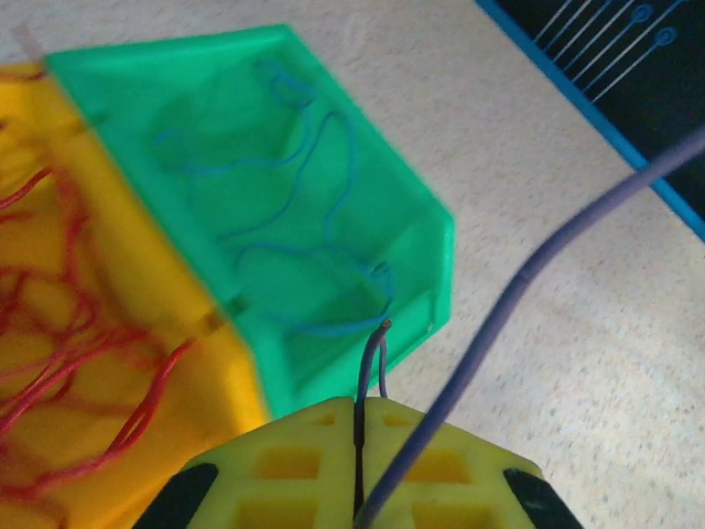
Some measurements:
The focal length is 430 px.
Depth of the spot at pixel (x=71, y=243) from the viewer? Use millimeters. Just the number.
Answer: 165
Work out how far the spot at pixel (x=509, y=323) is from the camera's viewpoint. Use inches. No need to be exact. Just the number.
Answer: 12
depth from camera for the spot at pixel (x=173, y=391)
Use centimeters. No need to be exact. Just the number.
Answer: 19
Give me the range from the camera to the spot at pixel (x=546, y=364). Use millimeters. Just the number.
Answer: 295
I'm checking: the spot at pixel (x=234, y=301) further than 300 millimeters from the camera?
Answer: No
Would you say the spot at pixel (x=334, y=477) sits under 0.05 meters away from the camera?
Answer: No
